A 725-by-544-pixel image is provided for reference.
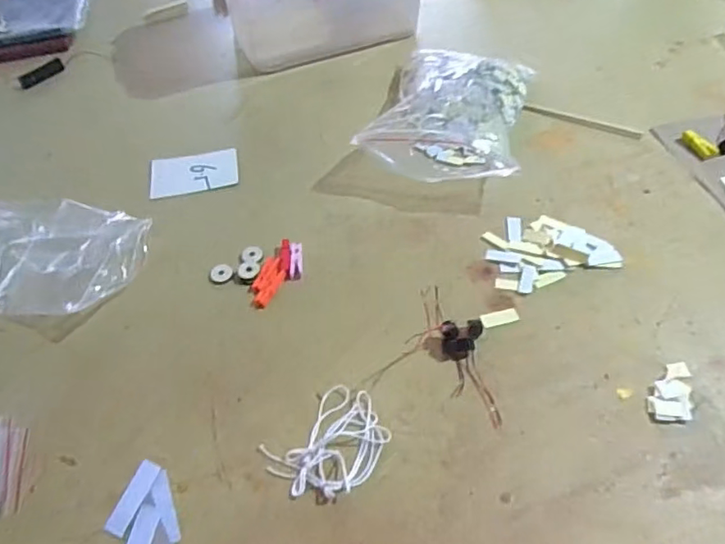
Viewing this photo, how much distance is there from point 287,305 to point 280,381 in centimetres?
6.9

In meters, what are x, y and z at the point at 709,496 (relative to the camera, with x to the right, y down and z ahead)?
(0.206, 0.134, 0.363)

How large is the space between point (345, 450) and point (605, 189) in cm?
34.3

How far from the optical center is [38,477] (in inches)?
14.64

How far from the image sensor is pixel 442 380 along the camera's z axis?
1.353 ft

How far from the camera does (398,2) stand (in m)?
0.71

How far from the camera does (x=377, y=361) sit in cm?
42.3

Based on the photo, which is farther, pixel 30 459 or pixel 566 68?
pixel 566 68

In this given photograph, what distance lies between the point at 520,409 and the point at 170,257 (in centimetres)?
31.5

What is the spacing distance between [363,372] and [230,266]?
6.06 inches

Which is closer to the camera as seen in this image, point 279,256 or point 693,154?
point 279,256

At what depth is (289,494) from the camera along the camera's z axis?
0.36 meters

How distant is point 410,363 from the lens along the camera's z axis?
422mm

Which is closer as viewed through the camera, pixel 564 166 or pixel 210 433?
pixel 210 433

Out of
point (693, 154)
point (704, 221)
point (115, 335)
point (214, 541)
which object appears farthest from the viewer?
point (693, 154)

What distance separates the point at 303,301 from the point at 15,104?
1.732 ft

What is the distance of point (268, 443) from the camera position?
0.38m

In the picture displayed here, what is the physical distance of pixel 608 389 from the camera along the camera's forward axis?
40.9 centimetres

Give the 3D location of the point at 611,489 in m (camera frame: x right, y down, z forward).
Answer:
(0.151, 0.133, 0.365)

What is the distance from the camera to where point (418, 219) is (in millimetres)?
515

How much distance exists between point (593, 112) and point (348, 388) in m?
0.42

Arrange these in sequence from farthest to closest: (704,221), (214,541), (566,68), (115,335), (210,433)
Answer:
(566,68), (704,221), (115,335), (210,433), (214,541)

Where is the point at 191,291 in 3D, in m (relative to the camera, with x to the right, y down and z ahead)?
(-0.148, 0.017, 0.473)
